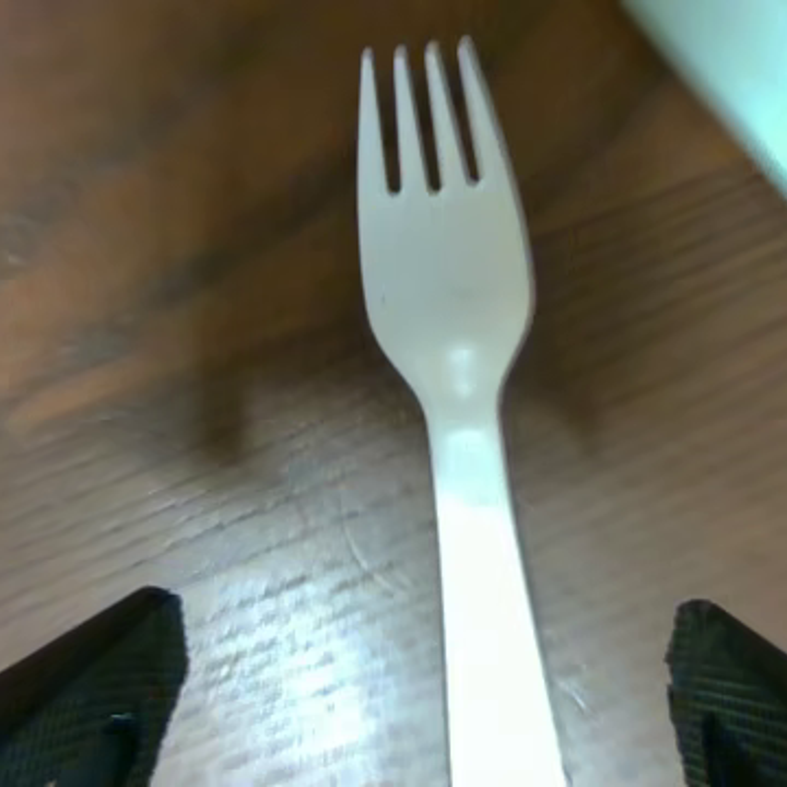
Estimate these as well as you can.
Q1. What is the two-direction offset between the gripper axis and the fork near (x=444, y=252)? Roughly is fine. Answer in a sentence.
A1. It needs 4mm to the right and 44mm up.

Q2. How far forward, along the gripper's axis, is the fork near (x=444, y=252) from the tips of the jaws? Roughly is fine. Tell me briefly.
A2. 42mm from the fingertips.

